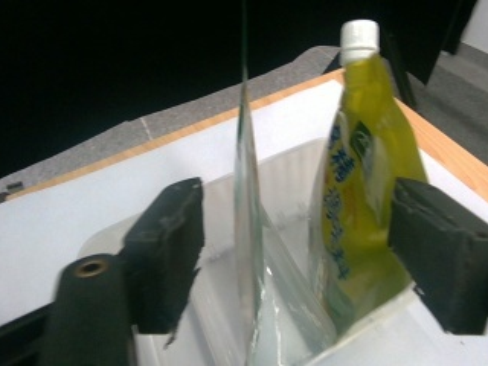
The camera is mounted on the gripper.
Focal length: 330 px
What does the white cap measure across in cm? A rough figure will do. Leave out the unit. 2
